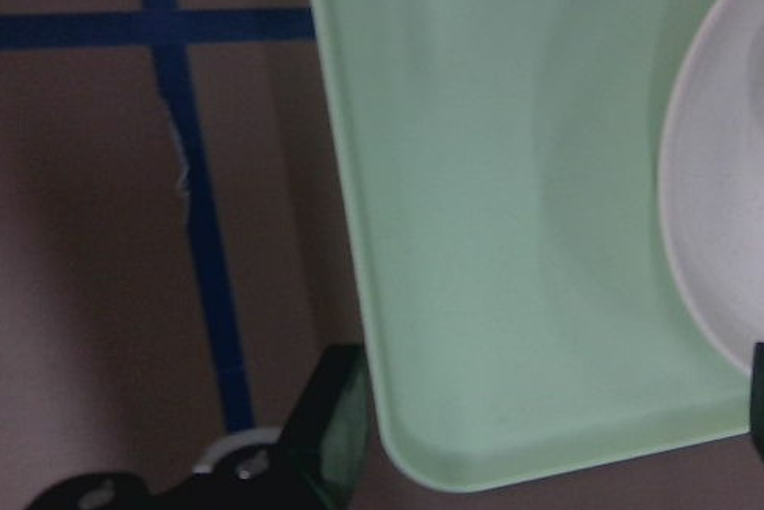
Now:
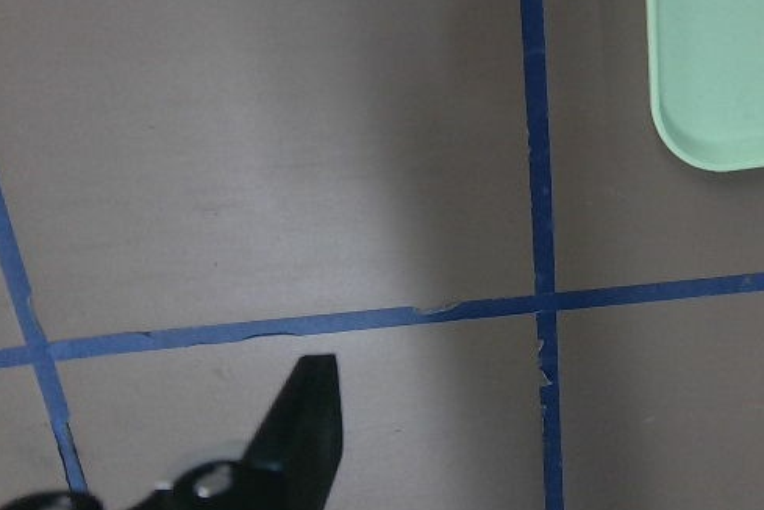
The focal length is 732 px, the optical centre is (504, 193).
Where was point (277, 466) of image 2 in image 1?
on the gripper
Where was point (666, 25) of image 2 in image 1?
[393, 332]
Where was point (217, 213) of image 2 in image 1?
out of view
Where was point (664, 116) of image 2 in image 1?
[398, 432]
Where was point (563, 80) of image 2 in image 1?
[264, 402]
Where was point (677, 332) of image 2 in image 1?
out of view
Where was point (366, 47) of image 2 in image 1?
out of view
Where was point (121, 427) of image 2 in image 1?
out of view
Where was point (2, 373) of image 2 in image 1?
out of view
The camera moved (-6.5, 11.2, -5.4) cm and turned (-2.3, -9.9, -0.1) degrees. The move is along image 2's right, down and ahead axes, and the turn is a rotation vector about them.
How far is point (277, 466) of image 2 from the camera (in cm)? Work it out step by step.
Same point in image 1: it moves with the camera, so can't triangulate
Estimated depth ≈ 10.8 cm
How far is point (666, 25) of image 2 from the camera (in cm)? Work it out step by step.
Same point in image 1: (393, 332)
Lens distortion: small
Without the rotation = (393, 332) rotated by (2.3, 9.9, 0.1) degrees = (520, 300)
Parallax in y = 300 − 25 = 275 px
Pixels from centre = 300 − 193 = 107 px
Depth = (focal length × move down − pixels from centre × move ahead) / parallax = (732 × 11.2 − 107 × (-5.4)) / 275 = (8198.4 − (-577.8)) / 275 = 8776.2 / 275 = 31.9 cm
